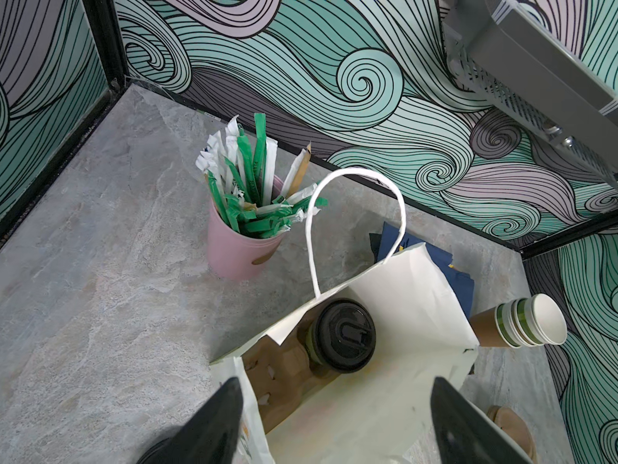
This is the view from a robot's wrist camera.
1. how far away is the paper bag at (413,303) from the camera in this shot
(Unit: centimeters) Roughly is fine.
About 30 cm
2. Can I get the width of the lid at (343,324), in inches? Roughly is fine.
About 3 in
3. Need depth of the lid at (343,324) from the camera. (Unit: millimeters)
About 337 mm
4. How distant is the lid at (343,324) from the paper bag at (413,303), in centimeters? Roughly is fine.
About 9 cm
